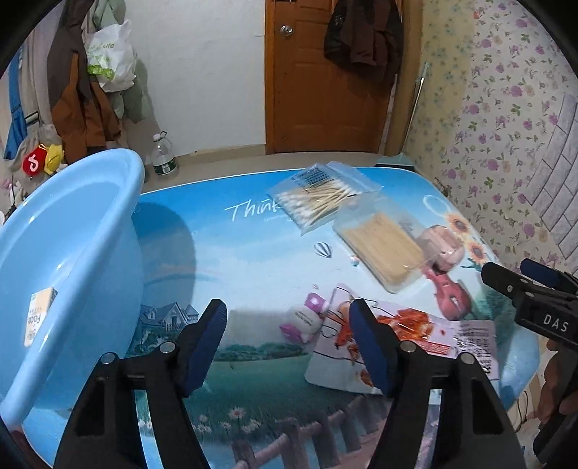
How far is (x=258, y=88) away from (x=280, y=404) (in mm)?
1509

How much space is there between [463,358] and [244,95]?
5.004 feet

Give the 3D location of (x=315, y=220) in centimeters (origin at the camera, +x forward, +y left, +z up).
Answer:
(21.2, -2.6, 2.4)

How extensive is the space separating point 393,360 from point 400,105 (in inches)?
66.91

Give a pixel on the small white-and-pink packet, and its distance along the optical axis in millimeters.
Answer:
(301, 319), 136 millimeters

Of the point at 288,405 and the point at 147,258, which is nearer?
the point at 288,405

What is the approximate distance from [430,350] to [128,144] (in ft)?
5.885

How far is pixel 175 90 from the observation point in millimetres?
1008

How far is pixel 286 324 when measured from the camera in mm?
137

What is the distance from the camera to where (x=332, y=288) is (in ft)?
0.559

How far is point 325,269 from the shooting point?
0.183 meters

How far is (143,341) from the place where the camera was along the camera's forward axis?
13.0 centimetres

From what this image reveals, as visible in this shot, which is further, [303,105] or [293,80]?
[303,105]

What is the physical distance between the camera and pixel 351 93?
1232mm

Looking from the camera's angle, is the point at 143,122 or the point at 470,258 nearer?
the point at 470,258

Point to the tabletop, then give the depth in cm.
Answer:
(252, 252), 19.3 cm

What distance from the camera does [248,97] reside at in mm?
1179

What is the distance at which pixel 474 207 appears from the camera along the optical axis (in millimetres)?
896

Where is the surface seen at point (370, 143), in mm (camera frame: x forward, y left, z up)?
(1569, -663, 816)
